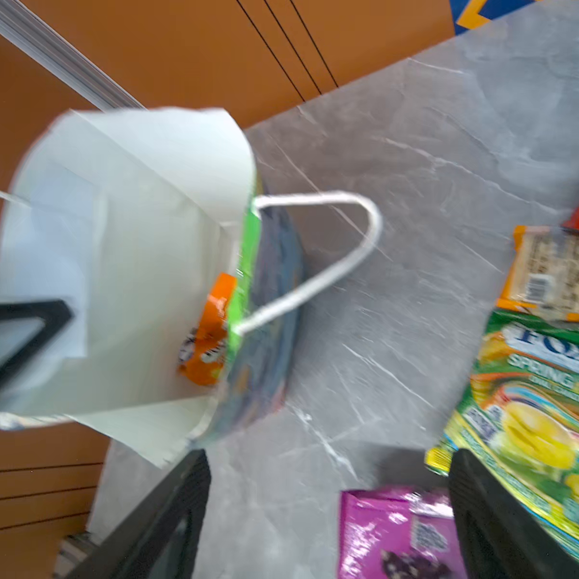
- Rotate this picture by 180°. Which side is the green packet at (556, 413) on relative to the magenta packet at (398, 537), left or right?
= left
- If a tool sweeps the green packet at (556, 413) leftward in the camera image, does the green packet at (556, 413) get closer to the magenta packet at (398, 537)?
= yes
